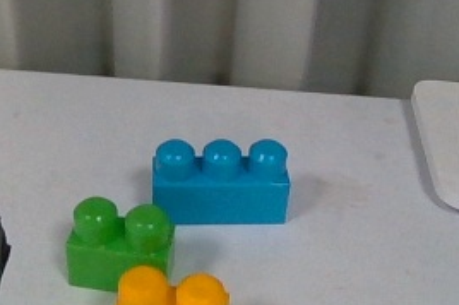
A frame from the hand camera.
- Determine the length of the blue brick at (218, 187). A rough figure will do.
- around 0.10 meters
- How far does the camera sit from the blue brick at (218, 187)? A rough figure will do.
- It's 0.47 meters away.
